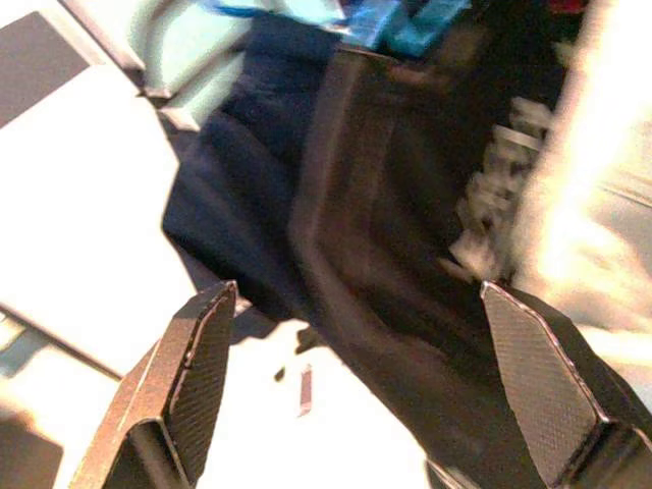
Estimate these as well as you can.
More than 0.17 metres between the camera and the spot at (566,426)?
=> no
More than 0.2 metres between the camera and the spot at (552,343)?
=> no
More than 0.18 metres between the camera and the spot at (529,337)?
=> no
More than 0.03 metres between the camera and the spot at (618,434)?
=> yes
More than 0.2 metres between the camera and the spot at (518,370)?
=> no
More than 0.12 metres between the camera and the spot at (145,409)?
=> no
